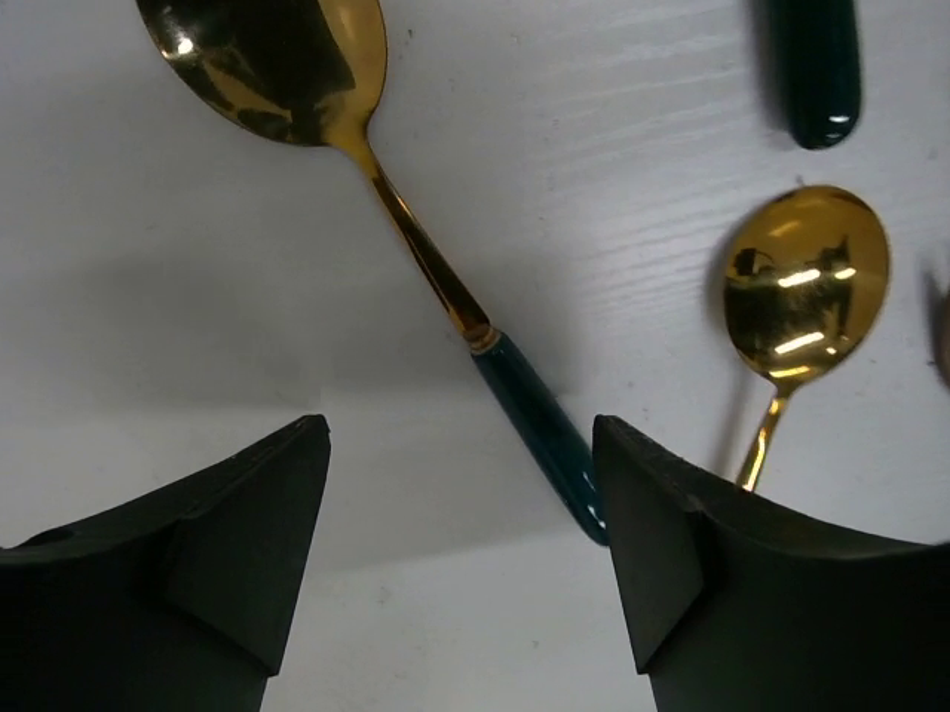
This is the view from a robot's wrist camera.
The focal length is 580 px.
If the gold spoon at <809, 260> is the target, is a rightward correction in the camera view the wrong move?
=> No
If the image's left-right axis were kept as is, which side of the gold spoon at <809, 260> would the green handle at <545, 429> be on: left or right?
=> Left
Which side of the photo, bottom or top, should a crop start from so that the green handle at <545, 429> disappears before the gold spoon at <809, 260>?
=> Bottom
